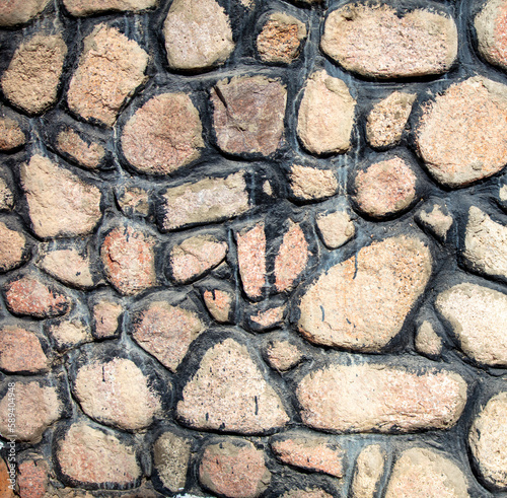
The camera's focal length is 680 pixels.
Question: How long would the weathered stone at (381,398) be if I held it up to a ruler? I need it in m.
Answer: 0.39

